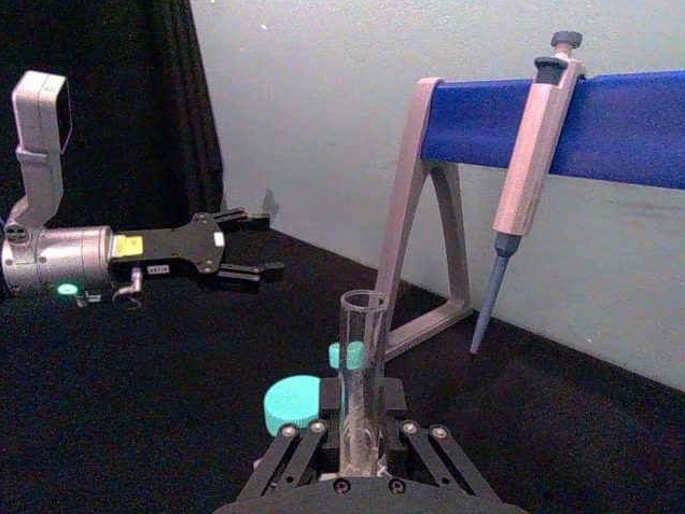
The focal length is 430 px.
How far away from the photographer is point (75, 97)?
0.842 m

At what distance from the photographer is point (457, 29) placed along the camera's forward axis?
46.2 cm

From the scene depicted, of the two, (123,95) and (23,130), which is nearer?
(23,130)

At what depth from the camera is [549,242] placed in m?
0.445

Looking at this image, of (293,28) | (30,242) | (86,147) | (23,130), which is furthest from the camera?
(86,147)

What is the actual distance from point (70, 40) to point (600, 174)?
95.3 centimetres

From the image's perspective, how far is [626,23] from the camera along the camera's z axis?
34.7 cm

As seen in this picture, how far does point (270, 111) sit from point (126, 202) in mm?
422

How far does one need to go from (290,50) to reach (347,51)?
14.1cm

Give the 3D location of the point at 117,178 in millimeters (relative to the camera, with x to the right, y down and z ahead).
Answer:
(-497, -174, 931)

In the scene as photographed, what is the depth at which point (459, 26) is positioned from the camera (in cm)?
45.9

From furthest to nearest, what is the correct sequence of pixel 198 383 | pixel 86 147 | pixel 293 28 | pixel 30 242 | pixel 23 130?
1. pixel 86 147
2. pixel 293 28
3. pixel 198 383
4. pixel 30 242
5. pixel 23 130

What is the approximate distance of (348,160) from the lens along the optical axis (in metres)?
0.660

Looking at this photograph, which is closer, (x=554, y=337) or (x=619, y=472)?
(x=619, y=472)

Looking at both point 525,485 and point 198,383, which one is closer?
point 525,485

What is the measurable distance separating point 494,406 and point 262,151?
65.5cm

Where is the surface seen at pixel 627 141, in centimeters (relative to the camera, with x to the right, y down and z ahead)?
(18.0, -7.3, 26.6)

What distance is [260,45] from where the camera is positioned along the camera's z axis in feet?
2.462

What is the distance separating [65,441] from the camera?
0.343 m

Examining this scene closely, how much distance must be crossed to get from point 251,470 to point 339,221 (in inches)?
18.45

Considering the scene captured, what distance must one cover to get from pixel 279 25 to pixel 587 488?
0.728 meters

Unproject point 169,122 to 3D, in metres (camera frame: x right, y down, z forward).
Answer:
(-0.395, -0.308, 0.963)

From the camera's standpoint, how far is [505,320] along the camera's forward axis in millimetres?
509
